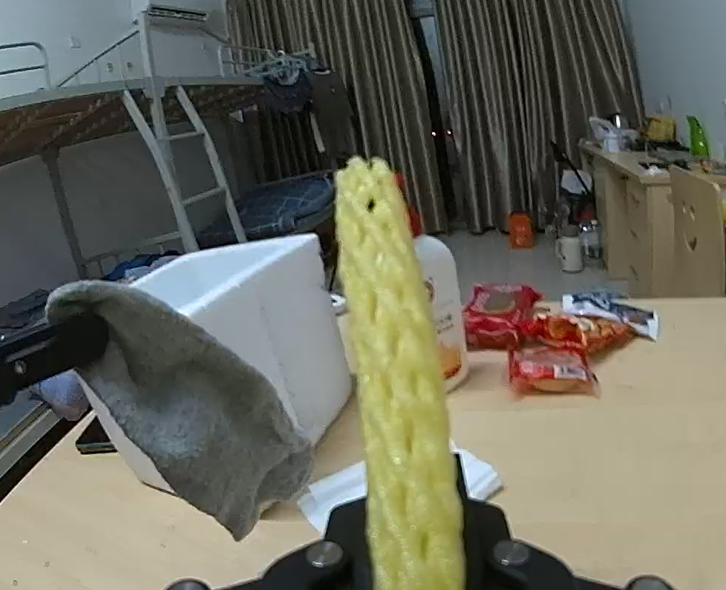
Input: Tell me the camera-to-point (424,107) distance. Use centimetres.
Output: 347 cm
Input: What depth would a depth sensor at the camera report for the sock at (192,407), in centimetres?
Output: 17 cm
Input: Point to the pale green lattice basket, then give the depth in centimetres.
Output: can't see any pale green lattice basket
